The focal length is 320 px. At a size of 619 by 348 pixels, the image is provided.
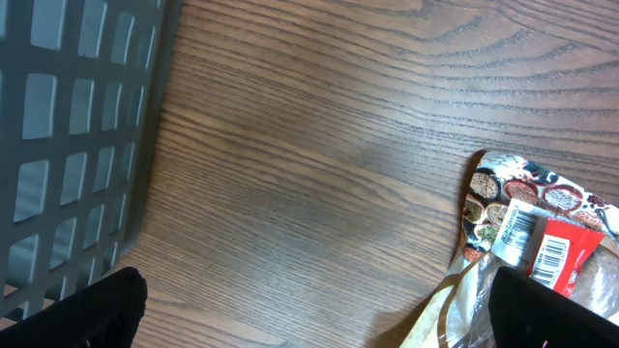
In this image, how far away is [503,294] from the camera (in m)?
0.067

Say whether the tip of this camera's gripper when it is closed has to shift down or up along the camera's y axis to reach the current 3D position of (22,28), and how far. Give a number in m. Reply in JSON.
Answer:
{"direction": "up", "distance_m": 0.087}

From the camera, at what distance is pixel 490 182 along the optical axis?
0.209 metres

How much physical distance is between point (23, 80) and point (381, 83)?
19.2 cm

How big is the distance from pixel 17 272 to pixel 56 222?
27mm

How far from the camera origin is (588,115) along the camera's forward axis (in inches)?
8.25

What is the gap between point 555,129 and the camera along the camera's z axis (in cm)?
21.3

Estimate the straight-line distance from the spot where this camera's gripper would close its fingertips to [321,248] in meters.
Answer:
0.156

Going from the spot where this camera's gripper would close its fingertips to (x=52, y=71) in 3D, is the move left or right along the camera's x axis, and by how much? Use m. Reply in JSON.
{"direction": "left", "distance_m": 0.107}

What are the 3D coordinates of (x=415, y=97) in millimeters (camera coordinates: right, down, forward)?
(73, -55, 221)

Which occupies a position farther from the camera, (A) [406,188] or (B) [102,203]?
(A) [406,188]

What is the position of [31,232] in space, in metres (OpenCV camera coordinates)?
(-0.129, 0.027, 0.143)

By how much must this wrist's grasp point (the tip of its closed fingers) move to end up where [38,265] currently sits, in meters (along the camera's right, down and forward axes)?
(-0.134, 0.011, 0.058)

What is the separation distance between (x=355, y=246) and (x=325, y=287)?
4.3 centimetres

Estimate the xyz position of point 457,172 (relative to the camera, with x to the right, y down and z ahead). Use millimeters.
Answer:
(106, -2, 226)

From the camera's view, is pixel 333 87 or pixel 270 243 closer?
pixel 333 87

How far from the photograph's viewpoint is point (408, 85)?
220 millimetres

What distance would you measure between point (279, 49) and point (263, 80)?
0.081 ft

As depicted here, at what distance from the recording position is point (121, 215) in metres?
0.224

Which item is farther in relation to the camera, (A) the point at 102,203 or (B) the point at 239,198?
(B) the point at 239,198

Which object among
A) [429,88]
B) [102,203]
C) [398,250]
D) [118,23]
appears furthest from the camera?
[398,250]

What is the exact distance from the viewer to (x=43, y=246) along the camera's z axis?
153mm

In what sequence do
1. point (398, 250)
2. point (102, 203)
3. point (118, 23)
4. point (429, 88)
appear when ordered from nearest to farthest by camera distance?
point (118, 23) < point (102, 203) < point (429, 88) < point (398, 250)

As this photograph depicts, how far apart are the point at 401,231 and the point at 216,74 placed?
0.601ft

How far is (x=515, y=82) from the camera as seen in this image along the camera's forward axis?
0.211 m

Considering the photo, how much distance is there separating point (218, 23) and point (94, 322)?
210 millimetres

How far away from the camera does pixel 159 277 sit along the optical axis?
0.273 metres
